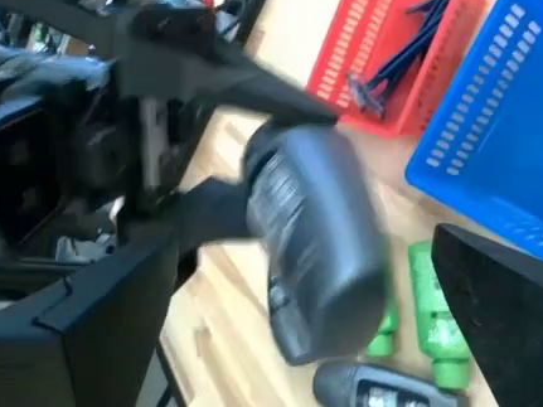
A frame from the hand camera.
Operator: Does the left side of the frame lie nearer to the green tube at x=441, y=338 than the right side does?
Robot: no
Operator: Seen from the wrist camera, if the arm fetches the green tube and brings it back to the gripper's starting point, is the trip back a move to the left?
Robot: yes
